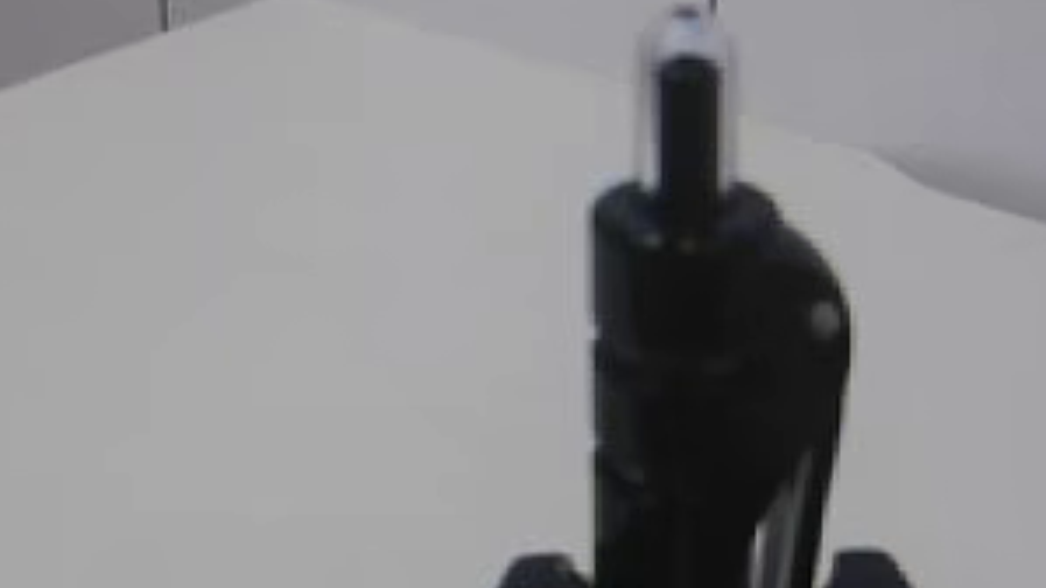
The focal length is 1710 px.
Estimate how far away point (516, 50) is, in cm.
100.1
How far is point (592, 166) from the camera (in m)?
0.87
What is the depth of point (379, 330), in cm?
71.5
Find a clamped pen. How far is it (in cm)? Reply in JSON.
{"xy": [718, 355], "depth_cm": 10.2}
